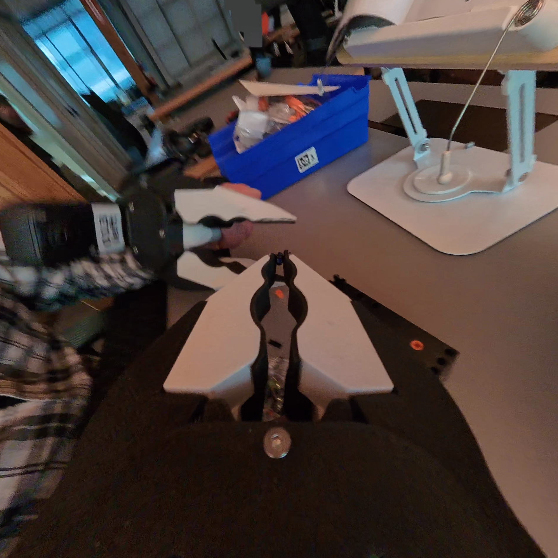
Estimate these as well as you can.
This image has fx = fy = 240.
Estimate depth: point (134, 271). -> 36.6 cm.
Estimate depth: point (97, 73). -> 446.2 cm.
Which one is farther, camera-wise: point (415, 3) or point (475, 107)? -> Point (475, 107).
Point (211, 101) is how far from the camera? -> 138.4 cm.
Depth to point (505, 262), please. -> 22.7 cm.
Point (475, 107) is how far from point (211, 101)? -> 144.0 cm.
Check whether the distance from the camera to point (528, 270) is below 47 cm. -> Yes.
